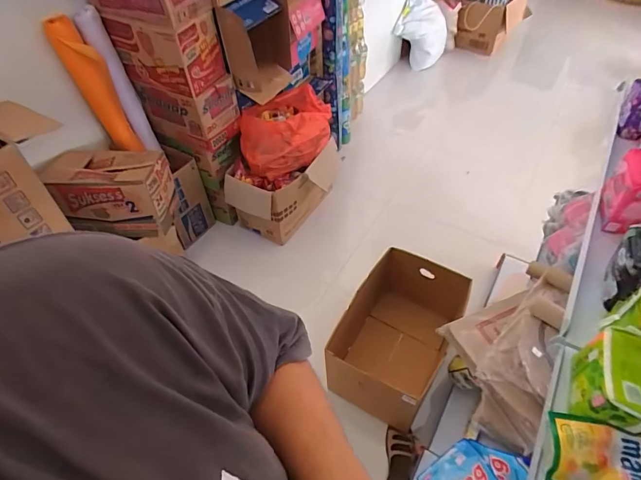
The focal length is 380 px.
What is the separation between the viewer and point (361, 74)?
8.312ft

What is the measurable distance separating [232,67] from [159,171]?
1.808 feet

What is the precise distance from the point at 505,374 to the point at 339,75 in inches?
73.29

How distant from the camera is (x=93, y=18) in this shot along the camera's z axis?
1457 mm

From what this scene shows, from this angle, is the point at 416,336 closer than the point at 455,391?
No

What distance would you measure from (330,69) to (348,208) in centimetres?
72.7

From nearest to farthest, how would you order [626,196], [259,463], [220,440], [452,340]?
[220,440]
[259,463]
[626,196]
[452,340]

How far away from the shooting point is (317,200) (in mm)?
1814

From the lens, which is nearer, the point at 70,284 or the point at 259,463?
the point at 70,284

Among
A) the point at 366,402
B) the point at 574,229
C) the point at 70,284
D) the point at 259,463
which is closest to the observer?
the point at 70,284

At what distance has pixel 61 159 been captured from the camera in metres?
1.531

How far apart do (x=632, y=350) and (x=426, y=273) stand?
98.2 cm

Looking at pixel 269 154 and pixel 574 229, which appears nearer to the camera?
pixel 574 229

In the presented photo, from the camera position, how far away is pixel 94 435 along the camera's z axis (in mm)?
185

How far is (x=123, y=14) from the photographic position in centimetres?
141.7

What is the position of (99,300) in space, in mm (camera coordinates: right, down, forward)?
(-113, 31, 197)

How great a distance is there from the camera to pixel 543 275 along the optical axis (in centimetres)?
95.9

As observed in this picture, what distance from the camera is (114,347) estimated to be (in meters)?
0.196

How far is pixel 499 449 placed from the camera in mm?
763

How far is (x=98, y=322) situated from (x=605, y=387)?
504 mm

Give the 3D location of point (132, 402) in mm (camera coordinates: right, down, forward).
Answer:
(-98, 85, 200)

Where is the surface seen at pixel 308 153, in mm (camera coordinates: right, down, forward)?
(-55, -385, 1712)

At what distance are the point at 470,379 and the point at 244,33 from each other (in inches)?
59.13
